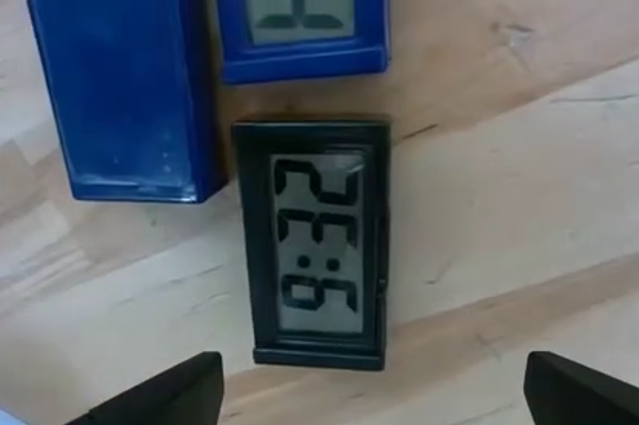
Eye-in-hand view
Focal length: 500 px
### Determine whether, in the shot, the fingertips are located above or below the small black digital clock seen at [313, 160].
Below

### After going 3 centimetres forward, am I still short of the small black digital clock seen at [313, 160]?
No

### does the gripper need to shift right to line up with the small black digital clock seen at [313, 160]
No

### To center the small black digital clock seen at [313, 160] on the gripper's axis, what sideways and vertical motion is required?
1.4 centimetres to the left / 4.3 centimetres up

